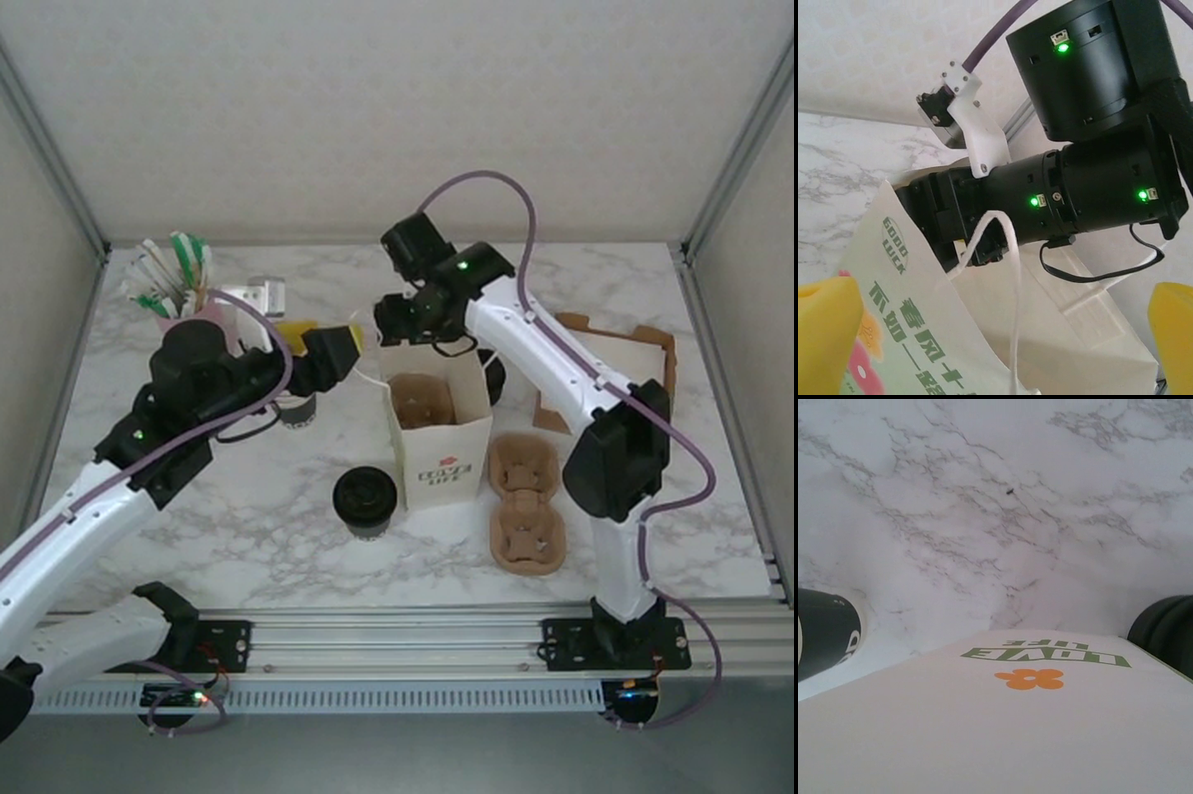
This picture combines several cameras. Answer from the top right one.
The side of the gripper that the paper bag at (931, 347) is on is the left.
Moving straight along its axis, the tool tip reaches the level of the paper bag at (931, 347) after 6.0 centimetres.
